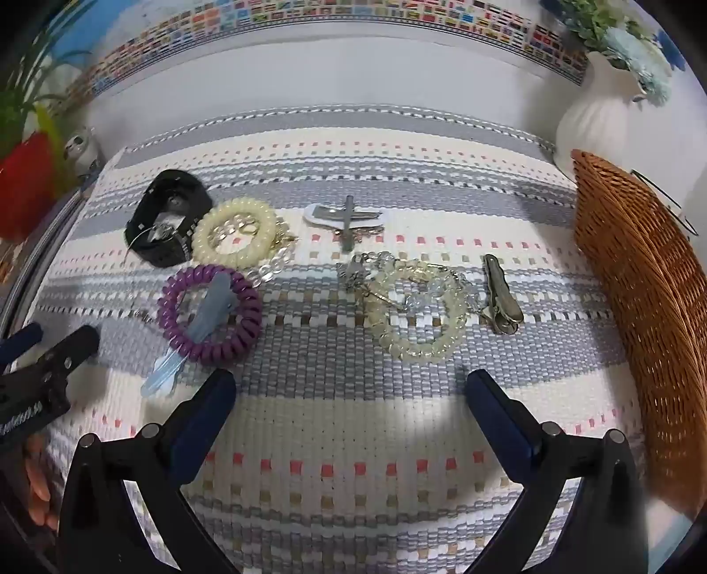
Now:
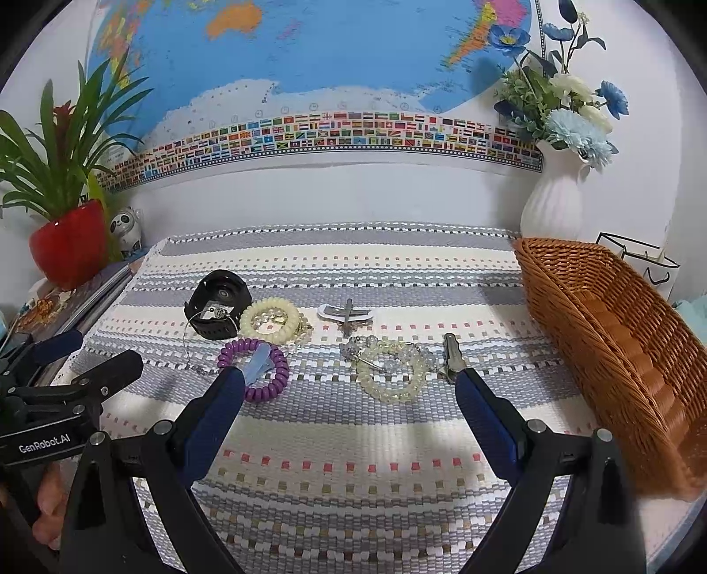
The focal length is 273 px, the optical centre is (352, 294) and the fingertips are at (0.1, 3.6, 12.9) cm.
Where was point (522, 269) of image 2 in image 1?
[579, 186]
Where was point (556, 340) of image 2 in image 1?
[608, 285]
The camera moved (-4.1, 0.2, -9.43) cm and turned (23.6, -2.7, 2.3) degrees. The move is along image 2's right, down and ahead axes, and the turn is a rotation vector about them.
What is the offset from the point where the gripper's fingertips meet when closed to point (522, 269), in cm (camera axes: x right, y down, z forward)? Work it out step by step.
Match in image 1: (579, 186)
Lens distortion: too large to triangulate
Depth by eye ≈ 21.6 cm
Right of the camera ≈ 15.7 cm
Down from the camera ≈ -2.3 cm
From the fingertips = (right, down, depth) − fingertips = (15.7, -2.3, 21.6) − (0.1, 3.6, 12.9) = (15.6, -5.9, 8.7) cm
Would the fingertips close on that exact spot? no
